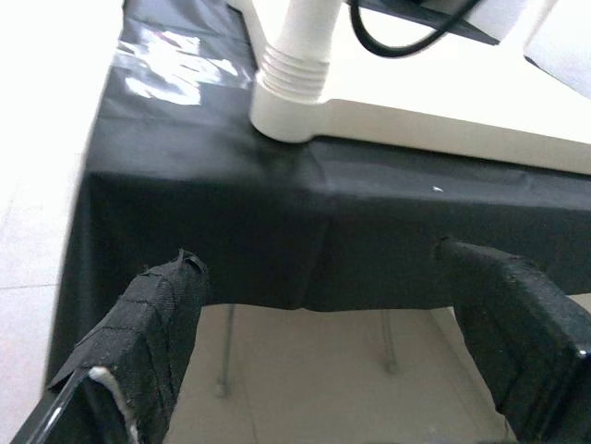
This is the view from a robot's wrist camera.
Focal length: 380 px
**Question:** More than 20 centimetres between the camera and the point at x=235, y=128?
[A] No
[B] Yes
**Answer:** B

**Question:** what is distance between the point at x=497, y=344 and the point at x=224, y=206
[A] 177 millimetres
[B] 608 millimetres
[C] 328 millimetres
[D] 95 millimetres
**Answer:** A

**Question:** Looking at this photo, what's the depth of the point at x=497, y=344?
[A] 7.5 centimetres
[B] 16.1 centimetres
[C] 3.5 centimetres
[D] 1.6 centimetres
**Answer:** A

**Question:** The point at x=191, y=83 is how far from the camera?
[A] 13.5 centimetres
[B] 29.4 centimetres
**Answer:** B

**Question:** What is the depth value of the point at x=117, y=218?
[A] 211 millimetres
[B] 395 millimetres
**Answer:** A

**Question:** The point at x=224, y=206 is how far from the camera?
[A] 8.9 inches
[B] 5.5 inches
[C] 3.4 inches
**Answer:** A

